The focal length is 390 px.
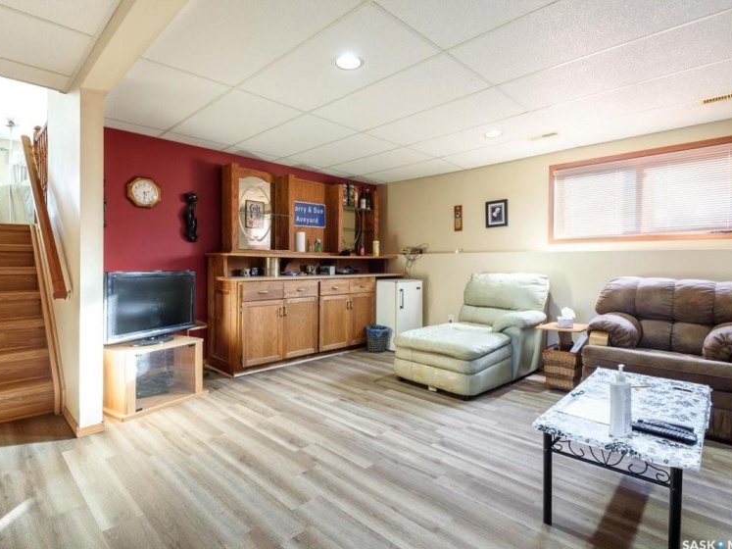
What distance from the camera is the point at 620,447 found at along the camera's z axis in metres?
1.62

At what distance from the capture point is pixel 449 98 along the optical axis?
2965 mm

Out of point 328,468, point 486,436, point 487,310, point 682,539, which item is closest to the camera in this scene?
point 682,539

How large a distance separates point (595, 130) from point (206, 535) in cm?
430

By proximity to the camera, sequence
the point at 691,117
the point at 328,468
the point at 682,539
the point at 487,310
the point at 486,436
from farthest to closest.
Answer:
the point at 487,310 > the point at 691,117 > the point at 486,436 > the point at 328,468 > the point at 682,539

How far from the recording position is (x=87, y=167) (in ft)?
8.35

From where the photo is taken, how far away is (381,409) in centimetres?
317

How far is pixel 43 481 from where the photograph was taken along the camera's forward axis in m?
2.02

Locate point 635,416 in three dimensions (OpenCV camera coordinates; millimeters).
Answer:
(1298, 686, 1965)

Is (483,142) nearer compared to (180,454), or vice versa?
(180,454)

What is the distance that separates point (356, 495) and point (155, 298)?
92.6 inches

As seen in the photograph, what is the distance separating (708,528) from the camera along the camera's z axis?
70.7 inches

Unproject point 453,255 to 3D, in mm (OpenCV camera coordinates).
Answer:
(1147, -252, 5276)

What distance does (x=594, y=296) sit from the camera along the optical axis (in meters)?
4.15

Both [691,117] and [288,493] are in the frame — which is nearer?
[288,493]

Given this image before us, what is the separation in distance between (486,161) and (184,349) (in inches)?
154

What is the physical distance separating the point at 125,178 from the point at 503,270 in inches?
166

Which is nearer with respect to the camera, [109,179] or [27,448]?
[27,448]

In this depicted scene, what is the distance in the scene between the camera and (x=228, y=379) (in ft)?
12.9

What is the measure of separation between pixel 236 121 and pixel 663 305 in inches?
156

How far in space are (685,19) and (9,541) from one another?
3960mm

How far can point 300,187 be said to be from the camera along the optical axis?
5076 mm

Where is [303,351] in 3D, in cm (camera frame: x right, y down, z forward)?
(-75, 91, 459)
